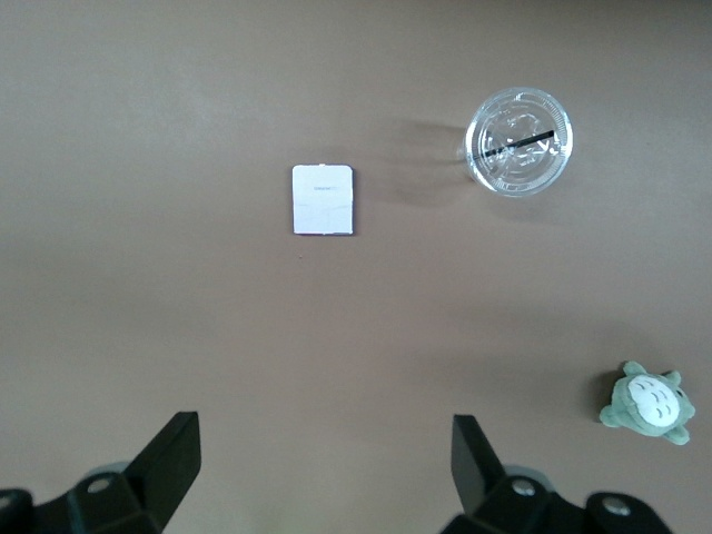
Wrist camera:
1. For the log: distance between the surface at <365, 135> and the surface at <196, 159>?
0.217 m
2. Compute the depth of the surface at <448, 421> in camera coordinates.
0.602 m
3. How much distance separates the camera from the surface at <336, 324>?
0.580 m
4. What's the straight distance from the surface at <297, 493> over to the surface at <336, 324>?
0.269 m
5. Calculate the distance from the surface at <109, 141> to the surface at <448, 421>.
0.584 m
